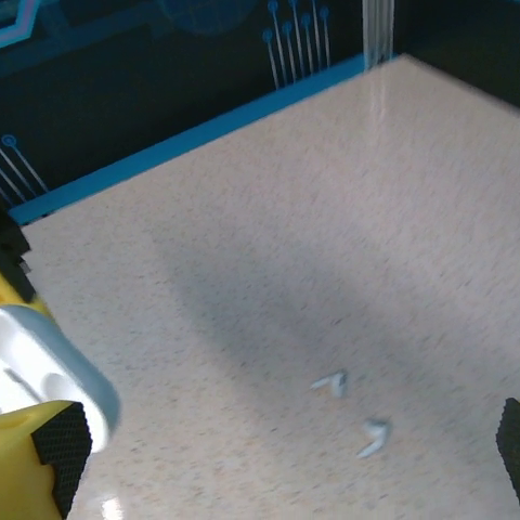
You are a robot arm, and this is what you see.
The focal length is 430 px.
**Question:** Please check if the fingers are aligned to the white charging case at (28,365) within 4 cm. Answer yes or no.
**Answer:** no

